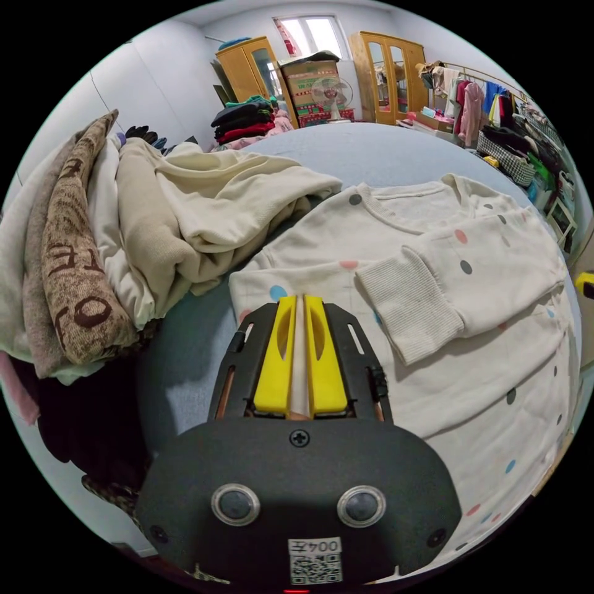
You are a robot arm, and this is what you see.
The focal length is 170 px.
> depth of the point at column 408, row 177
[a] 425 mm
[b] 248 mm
b
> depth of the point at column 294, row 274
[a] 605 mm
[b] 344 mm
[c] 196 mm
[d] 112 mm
c
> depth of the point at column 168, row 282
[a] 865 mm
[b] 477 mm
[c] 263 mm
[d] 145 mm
d
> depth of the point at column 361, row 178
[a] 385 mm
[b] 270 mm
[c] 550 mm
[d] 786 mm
b
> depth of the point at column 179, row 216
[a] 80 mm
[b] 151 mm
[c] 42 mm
b
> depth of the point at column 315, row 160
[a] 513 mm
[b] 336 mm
b
